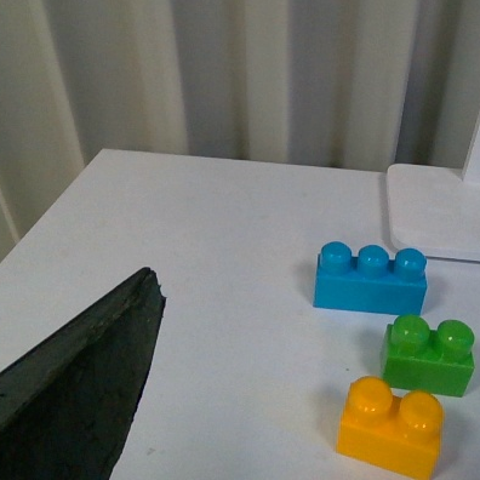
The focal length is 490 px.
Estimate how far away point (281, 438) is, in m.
0.334
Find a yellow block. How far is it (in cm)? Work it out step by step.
Pixel: (393, 427)
Edge pixels: (342, 412), (441, 442)
Size in pixels = √((441 - 342)² + (442 - 412)²) = 103 px
Real size ≈ 6.2 cm
Distance = focal length · real size / size in pixels = 490 · 6.2 / 103 = 29.5 cm
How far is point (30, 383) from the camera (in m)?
0.066
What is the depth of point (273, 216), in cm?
56.1
